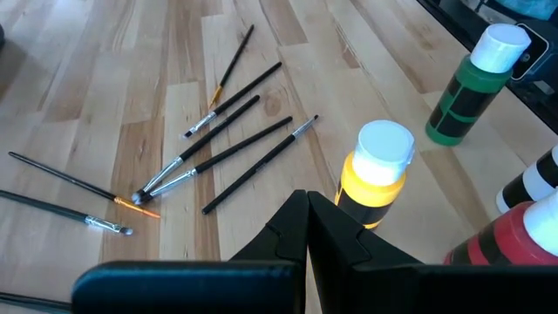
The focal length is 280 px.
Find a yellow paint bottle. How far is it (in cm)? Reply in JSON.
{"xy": [372, 174], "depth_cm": 13.9}
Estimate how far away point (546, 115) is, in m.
0.271
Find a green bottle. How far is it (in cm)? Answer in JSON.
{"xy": [485, 71], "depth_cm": 19.5}
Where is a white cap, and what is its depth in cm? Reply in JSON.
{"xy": [504, 42], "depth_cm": 18.0}
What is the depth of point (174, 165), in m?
0.246
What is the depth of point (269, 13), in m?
0.402
